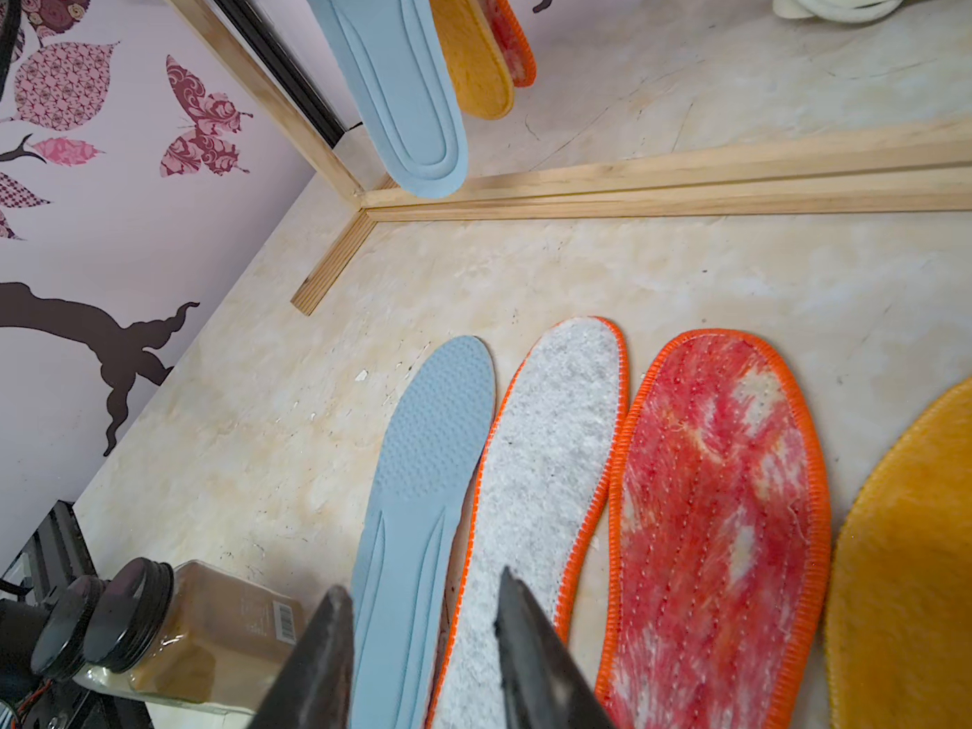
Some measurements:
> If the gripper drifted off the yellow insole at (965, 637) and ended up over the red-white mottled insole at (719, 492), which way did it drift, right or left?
Left.
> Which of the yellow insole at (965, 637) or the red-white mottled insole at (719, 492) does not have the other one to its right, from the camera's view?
The yellow insole.
